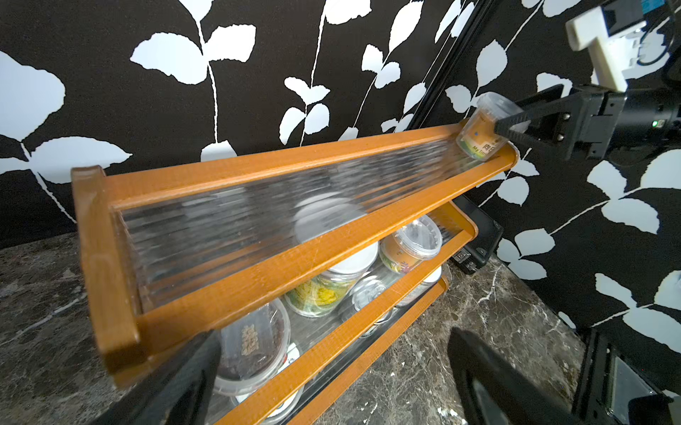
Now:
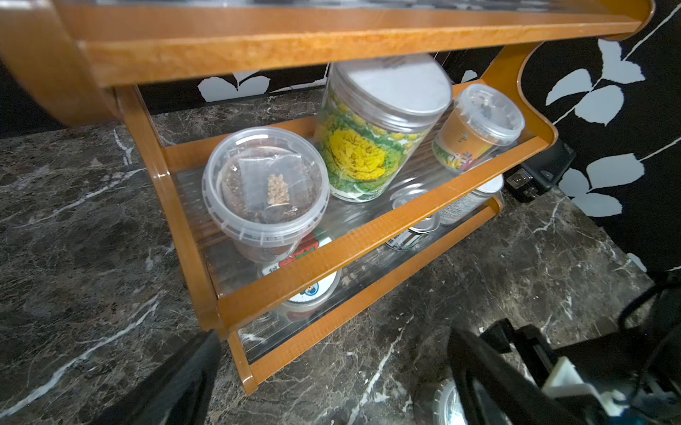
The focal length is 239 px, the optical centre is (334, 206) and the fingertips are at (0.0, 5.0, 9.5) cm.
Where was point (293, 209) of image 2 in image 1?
[262, 358]
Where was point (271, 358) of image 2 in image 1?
out of view
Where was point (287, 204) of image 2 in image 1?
[257, 354]
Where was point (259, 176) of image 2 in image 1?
[235, 330]
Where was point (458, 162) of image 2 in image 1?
[399, 267]
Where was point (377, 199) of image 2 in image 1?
[338, 306]
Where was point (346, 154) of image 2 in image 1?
[305, 290]
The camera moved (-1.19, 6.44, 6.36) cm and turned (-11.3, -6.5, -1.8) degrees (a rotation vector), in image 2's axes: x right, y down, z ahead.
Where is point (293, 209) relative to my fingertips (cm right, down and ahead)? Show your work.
In image 1: (262, 358)
Lens distortion: small, but non-square pixels can throw off triangulation
Depth ≈ 13.2 cm
Right of the camera = (x - centre x) × depth / focal length = (293 - 334) × 13.2 / 239 = -2.3 cm
Down from the camera = (y - centre y) × depth / focal length = (209 - 206) × 13.2 / 239 = 0.2 cm
From the fingertips = (right, down, depth) - fingertips = (-2.3, 0.2, 13.2) - (0.0, 5.0, 9.5) = (-2.3, -4.8, 3.7) cm
If I closed now, would that point be between the fingertips? no
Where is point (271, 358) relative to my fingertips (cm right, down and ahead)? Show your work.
In image 1: out of view, so can't triangulate
Depth ≈ 25.5 cm
Right of the camera ≈ -6.8 cm
Down from the camera ≈ 15.2 cm
From the fingertips = (right, down, depth) - fingertips = (-6.8, 15.2, 25.5) - (0.0, 5.0, 9.5) = (-6.8, 10.2, 16.0) cm
If I closed now, would that point be between the fingertips? no
